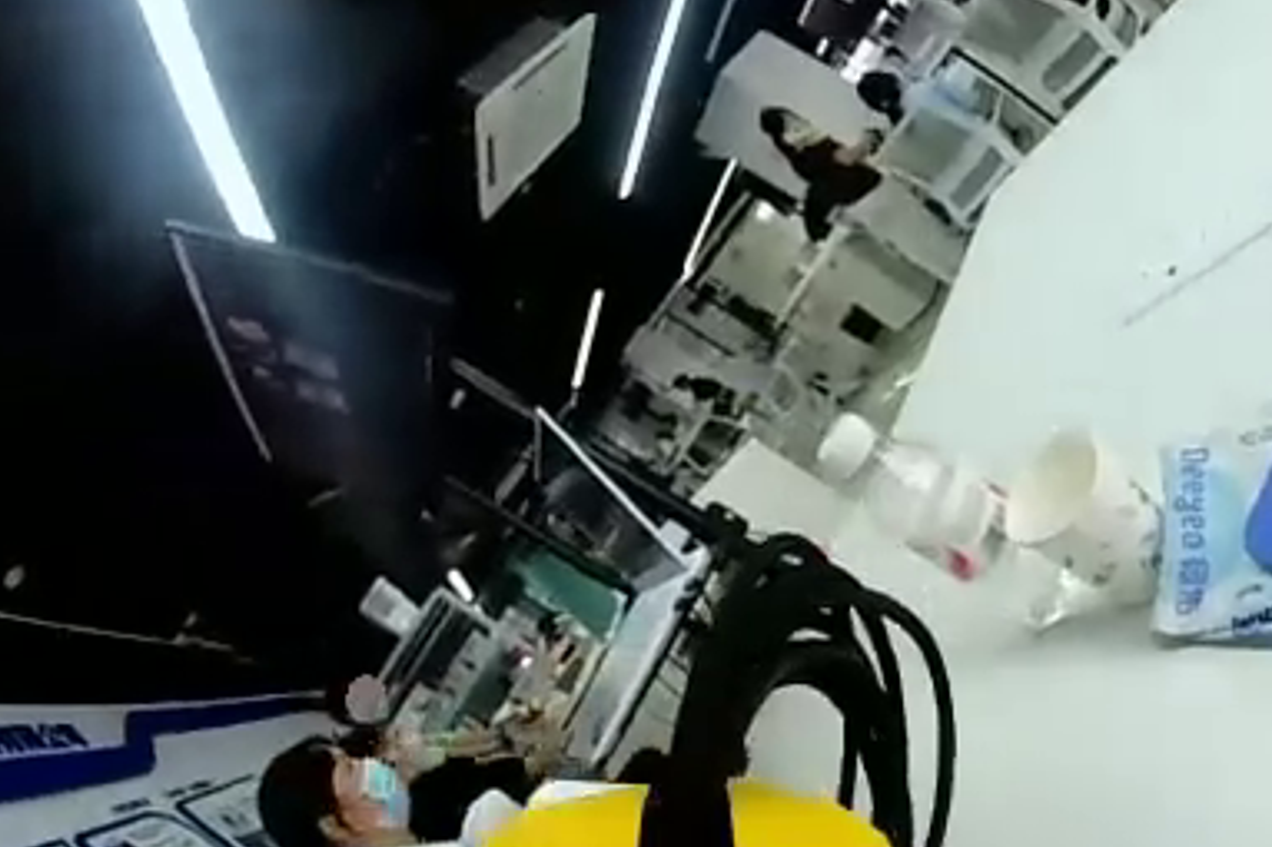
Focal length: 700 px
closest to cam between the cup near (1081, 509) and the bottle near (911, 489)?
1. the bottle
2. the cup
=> 2.
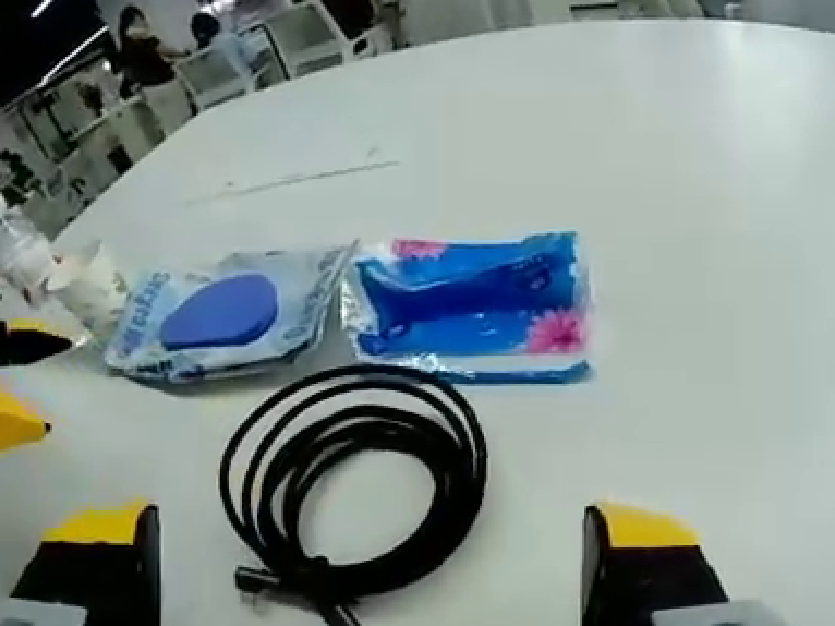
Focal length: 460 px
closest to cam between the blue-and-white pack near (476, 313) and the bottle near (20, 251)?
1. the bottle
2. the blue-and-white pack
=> 2.
